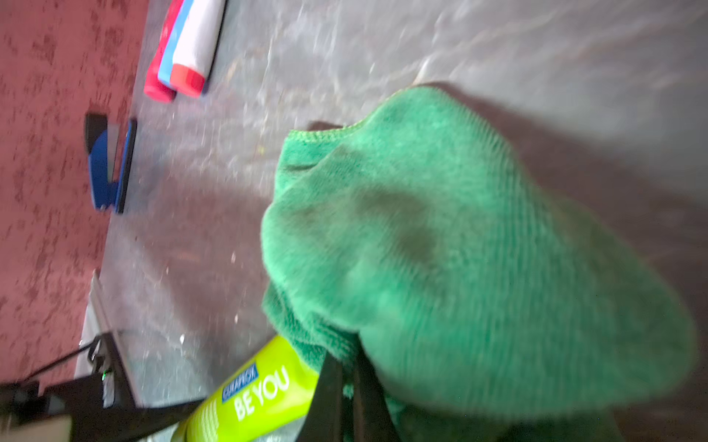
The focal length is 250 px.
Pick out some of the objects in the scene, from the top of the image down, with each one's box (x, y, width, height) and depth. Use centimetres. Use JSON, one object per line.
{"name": "white tube with red cap", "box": [170, 0, 55, 97], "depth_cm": 23.9}
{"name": "blue stapler", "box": [84, 113, 53, 101], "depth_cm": 41.7}
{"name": "yellow-green toothpaste tube", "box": [171, 336, 147, 106], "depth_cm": 12.8}

